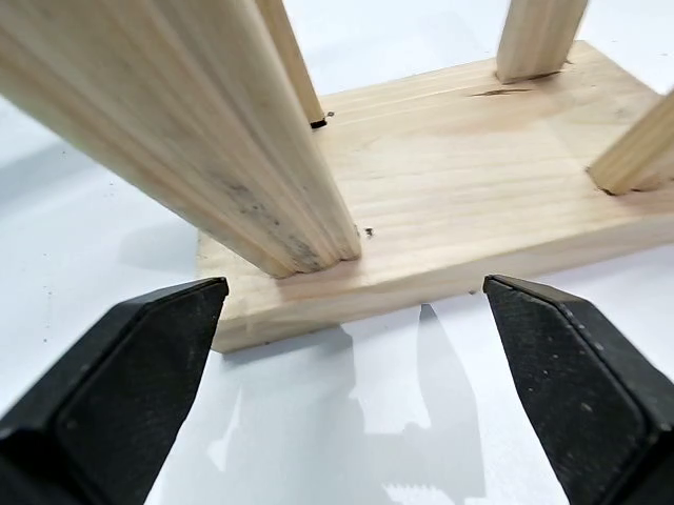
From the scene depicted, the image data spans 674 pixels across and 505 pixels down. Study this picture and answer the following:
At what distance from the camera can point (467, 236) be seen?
130 millimetres

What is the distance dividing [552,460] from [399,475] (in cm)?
6.3

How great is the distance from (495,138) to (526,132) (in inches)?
0.61

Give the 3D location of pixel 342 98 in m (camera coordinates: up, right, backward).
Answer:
(0.105, -0.004, -0.197)

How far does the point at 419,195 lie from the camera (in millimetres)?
145

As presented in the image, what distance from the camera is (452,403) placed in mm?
121

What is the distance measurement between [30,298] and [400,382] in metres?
0.20

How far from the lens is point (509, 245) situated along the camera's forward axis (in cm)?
12.6

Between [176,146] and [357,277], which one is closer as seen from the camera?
[176,146]

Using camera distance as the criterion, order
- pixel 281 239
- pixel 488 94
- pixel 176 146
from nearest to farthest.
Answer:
pixel 176 146 < pixel 281 239 < pixel 488 94

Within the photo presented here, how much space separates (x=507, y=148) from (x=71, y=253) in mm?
249

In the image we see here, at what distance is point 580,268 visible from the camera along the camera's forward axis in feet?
0.48

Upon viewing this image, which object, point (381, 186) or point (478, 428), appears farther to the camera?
point (381, 186)

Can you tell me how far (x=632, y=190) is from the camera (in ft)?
0.43

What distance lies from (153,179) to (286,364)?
0.298ft

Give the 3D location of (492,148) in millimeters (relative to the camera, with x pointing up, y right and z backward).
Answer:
(58, 70, -157)

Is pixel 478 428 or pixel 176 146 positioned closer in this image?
pixel 176 146

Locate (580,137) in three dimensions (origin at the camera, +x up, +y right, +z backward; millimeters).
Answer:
(63, 111, -154)

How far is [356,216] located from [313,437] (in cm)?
9.2

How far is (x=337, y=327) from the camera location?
14.4 centimetres

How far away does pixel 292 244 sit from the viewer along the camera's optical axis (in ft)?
0.35

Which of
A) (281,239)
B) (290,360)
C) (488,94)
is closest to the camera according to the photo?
(281,239)

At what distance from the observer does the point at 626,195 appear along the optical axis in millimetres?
132
